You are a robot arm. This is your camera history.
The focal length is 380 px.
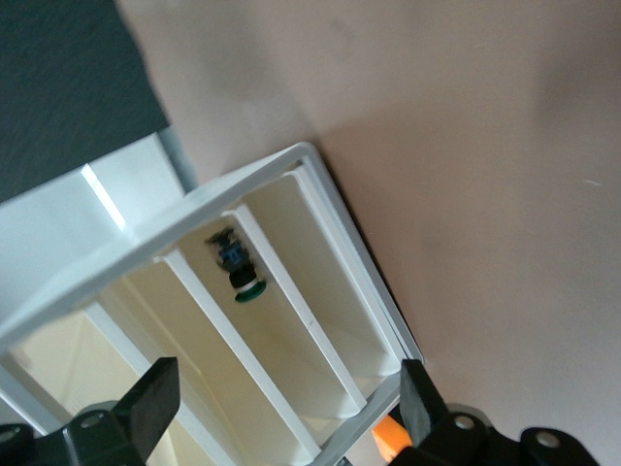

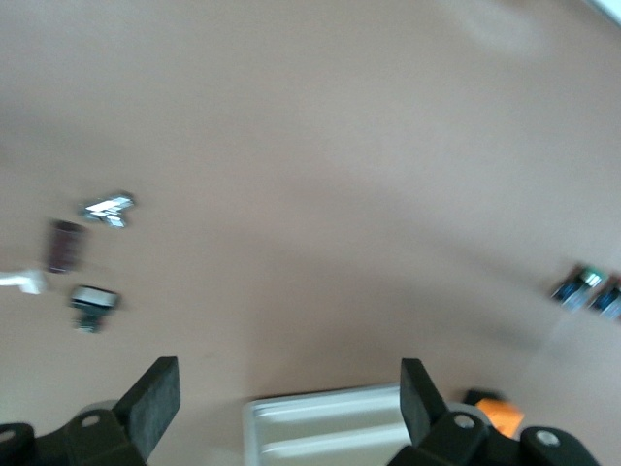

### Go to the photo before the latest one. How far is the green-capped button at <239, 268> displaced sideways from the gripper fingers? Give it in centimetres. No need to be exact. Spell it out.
Left by seven centimetres

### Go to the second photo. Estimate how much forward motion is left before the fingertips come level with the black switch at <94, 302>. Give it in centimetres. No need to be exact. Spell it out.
Thirty-two centimetres

